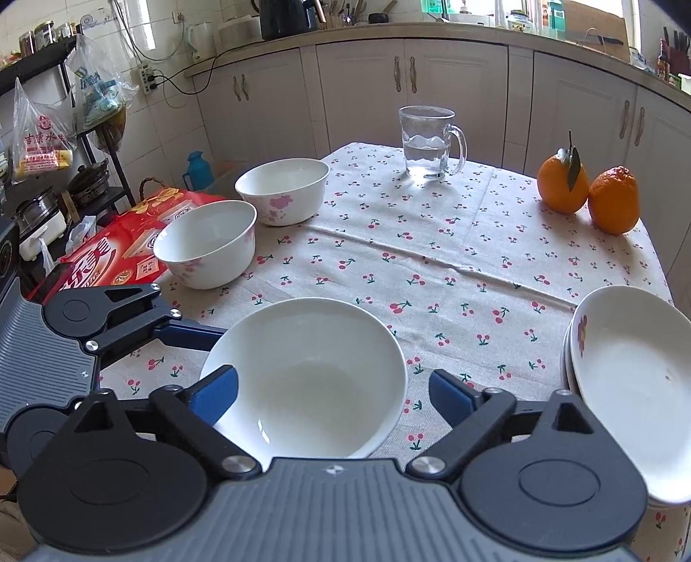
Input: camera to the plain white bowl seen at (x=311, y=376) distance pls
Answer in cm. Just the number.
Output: 17.5
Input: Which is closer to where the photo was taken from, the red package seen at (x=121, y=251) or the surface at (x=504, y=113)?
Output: red package seen at (x=121, y=251)
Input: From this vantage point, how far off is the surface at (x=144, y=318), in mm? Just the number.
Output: 164
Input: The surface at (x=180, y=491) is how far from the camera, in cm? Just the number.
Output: 4.4
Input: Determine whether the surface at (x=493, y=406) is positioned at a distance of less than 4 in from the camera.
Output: yep
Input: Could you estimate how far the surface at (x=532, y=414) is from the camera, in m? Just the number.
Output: 0.072
